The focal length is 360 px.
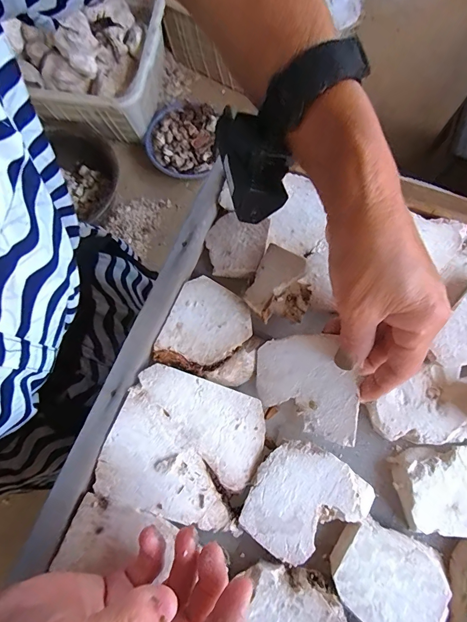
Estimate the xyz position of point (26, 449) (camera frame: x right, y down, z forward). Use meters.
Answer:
(-0.196, 0.132, 0.344)

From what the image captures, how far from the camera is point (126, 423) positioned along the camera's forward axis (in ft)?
0.845

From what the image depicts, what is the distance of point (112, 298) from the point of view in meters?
0.390

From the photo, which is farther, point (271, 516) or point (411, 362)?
point (271, 516)

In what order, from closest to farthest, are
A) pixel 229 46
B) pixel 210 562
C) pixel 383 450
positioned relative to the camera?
pixel 210 562
pixel 229 46
pixel 383 450

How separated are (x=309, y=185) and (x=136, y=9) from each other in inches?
55.55

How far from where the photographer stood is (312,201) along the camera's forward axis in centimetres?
31.3

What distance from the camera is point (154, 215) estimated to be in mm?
1356

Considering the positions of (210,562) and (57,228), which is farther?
(57,228)

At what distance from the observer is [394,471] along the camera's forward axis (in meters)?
0.256

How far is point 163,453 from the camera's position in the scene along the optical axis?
253 mm

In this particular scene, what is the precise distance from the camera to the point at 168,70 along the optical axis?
4.979 feet

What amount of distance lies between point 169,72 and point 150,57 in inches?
12.64

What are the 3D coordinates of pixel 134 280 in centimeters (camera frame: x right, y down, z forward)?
(-11.7, -3.4, 44.3)

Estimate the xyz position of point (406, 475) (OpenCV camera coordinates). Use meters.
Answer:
(0.125, 0.119, 0.249)

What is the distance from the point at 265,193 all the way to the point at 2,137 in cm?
14.3

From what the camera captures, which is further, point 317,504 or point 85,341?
point 85,341

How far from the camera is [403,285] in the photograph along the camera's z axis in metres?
0.193

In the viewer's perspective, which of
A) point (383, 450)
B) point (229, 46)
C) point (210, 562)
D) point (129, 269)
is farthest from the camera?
point (129, 269)

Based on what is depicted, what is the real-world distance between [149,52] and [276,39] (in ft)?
4.084

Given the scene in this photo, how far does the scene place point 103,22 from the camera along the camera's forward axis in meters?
1.167

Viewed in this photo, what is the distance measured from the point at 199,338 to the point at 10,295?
126 mm

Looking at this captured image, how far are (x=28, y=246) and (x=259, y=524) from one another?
0.235 m
